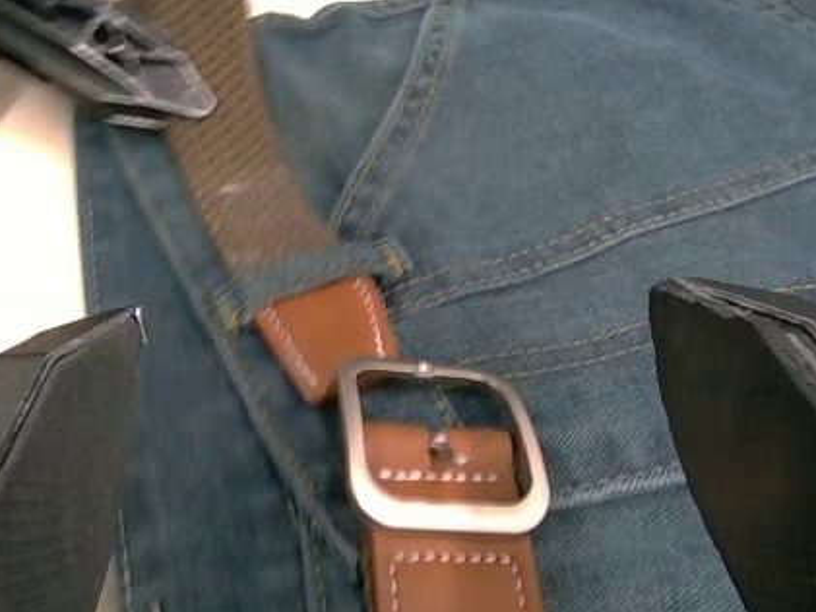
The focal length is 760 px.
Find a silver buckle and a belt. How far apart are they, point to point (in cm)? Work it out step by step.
Silver buckle: at (380, 506), depth ≈ 14.6 cm
Belt: at (448, 500), depth ≈ 15.0 cm
Offset in the image plane ≈ 1.3 cm
Depth offset = 15.0 - 14.6 = 0.4 cm
Distance = √(offset in the image plane² + depth offset²) = √(1.3² + 0.4²) = 1.4 cm
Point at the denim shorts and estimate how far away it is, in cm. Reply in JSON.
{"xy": [720, 86], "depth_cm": 26.9}
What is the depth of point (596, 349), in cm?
19.8
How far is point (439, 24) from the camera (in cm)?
28.2
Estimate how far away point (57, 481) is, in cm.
7.2
